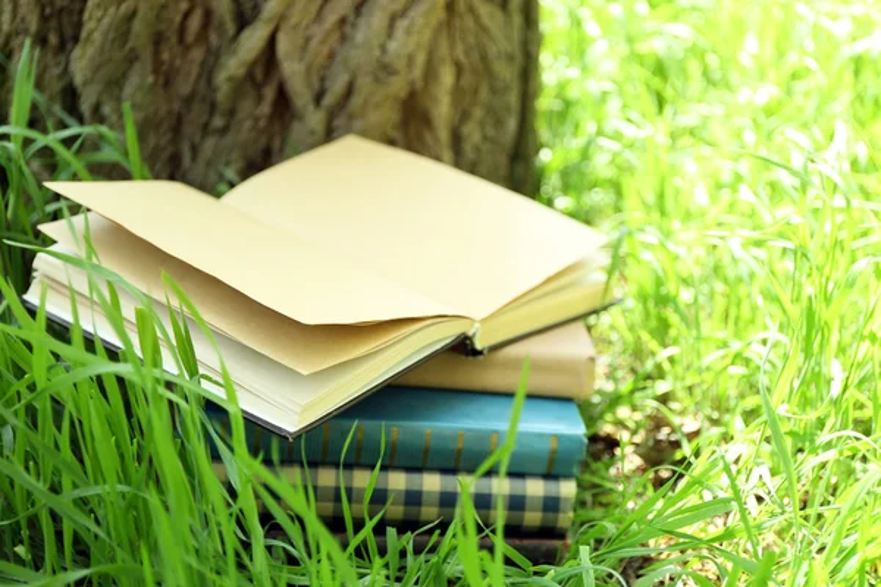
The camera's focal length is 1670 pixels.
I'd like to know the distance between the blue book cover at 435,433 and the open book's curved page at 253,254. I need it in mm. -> Approximately 137 mm.
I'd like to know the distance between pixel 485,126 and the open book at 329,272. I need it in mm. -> Approximately 277 mm.
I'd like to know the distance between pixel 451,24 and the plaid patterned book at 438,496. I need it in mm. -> Approximately 340 mm.
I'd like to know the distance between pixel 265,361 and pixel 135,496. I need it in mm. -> Approximately 111 mm.
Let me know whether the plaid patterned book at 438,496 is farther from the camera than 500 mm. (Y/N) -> Y
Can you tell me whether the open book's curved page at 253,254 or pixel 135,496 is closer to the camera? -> The closer one is pixel 135,496.
